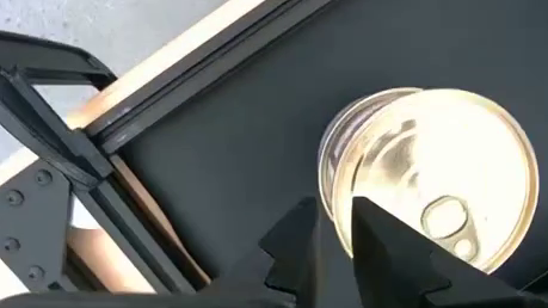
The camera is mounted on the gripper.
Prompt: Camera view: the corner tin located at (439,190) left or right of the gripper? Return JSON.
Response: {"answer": "right"}

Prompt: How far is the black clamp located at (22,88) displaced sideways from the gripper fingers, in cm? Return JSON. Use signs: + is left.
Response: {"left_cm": 15.2}

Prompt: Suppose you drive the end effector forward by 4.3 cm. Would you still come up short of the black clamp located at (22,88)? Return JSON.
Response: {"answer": true}

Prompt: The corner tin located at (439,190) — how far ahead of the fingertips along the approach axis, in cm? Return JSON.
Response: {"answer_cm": 4.6}

